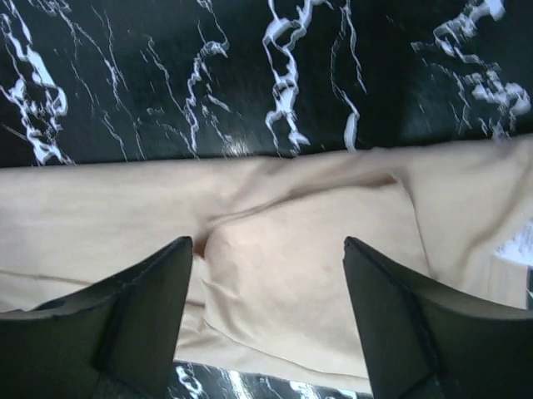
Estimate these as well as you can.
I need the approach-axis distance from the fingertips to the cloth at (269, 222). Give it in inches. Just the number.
2.7
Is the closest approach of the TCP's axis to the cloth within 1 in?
No
